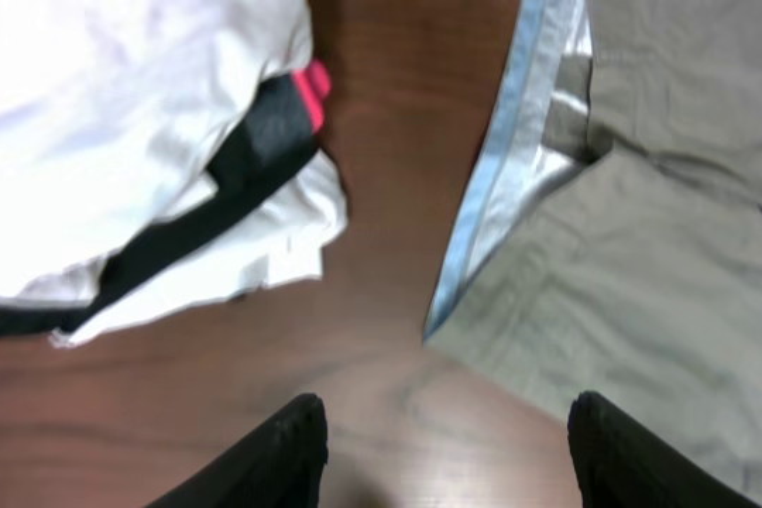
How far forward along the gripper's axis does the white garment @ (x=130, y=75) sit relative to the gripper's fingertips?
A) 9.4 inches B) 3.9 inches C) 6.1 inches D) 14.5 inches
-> C
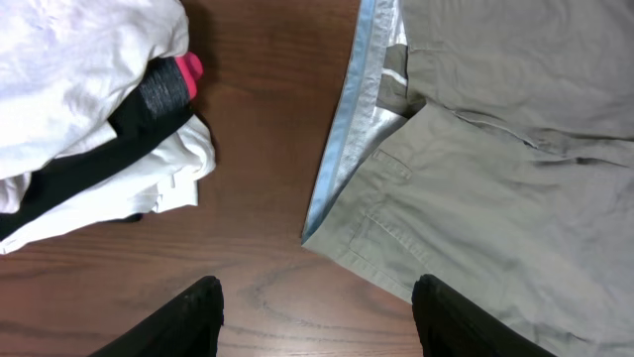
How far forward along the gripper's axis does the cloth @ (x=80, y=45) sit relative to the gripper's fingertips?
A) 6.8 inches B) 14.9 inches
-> A
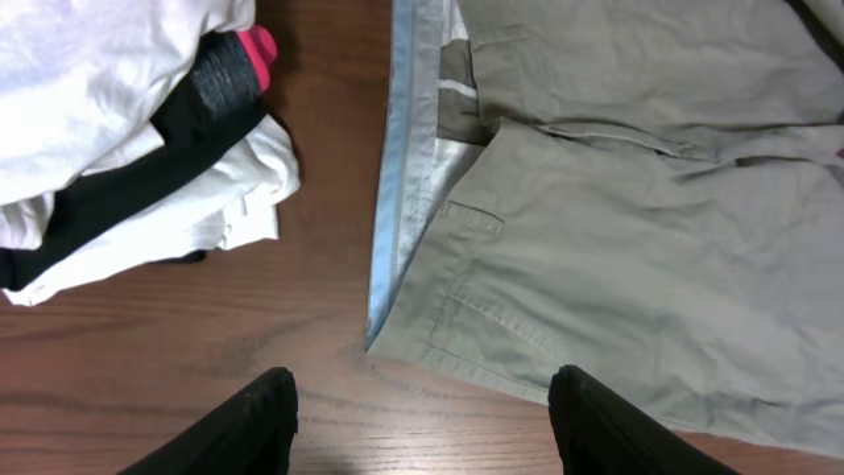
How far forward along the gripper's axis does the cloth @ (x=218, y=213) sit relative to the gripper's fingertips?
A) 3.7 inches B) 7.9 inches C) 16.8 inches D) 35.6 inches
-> B
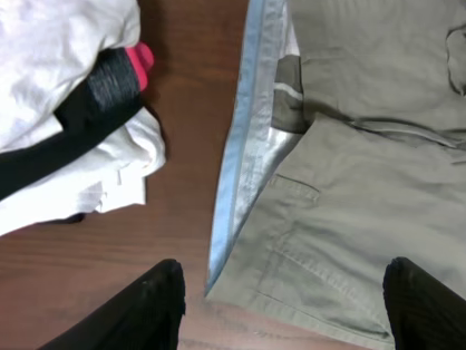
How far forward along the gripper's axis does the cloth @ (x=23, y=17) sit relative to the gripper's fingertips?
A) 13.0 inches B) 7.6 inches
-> B
